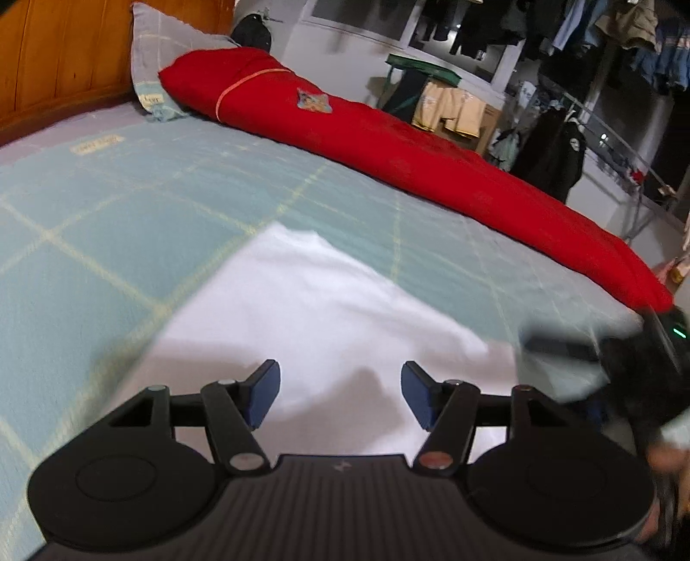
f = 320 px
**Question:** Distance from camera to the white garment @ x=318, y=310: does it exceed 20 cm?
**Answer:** Yes

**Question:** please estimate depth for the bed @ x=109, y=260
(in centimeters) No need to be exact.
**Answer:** 24 cm

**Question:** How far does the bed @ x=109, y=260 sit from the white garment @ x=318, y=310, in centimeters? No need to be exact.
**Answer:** 20 cm

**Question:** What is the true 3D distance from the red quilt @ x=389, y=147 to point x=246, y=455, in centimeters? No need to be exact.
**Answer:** 71 cm

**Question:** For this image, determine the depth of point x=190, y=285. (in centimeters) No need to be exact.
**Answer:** 25 cm

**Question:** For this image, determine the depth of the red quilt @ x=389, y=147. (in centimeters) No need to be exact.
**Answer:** 66 cm

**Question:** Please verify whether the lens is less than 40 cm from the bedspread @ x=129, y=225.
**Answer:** Yes

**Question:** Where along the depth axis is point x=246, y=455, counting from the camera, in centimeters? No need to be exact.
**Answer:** 6 cm

